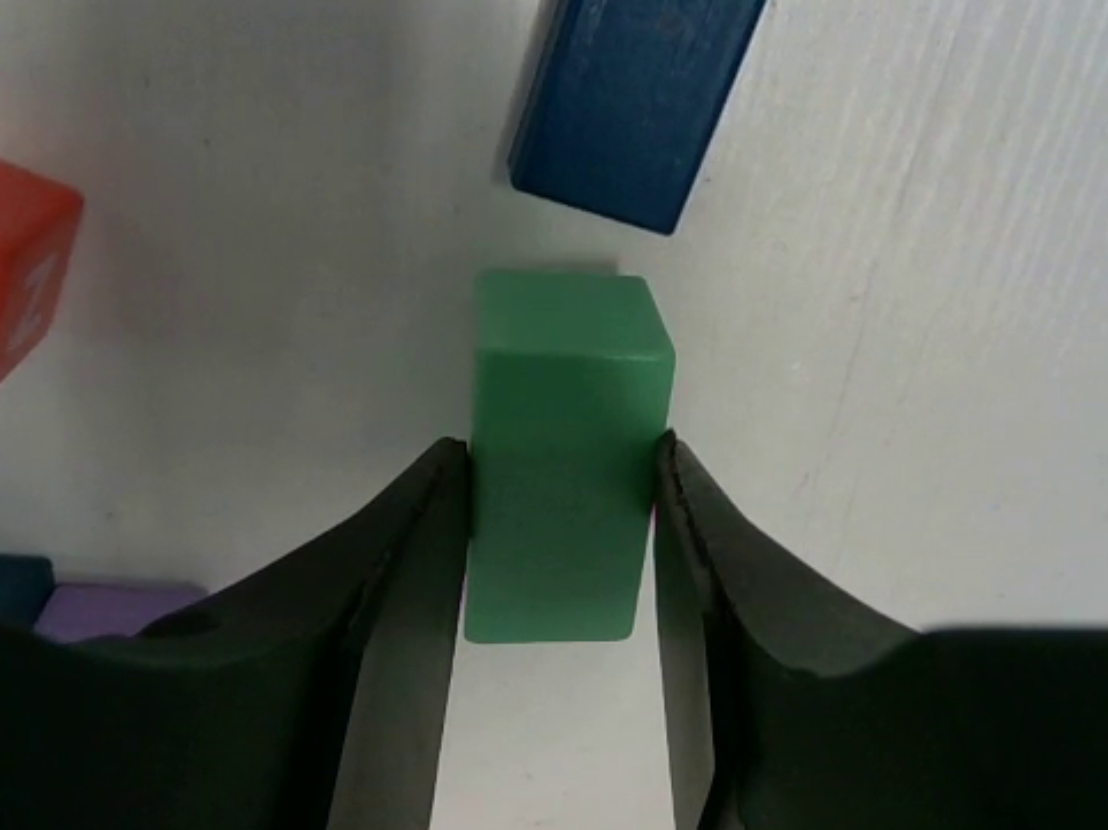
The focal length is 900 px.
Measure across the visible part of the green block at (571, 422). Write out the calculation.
Physical size ≈ 6.4 cm
Edge pixels: (564, 641), (577, 273)
Apparent size = sqrt((577 - 564)^2 + (641 - 273)^2) = 368 px
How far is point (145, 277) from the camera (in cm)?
15.8
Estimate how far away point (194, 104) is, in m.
0.147
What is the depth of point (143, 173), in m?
0.151
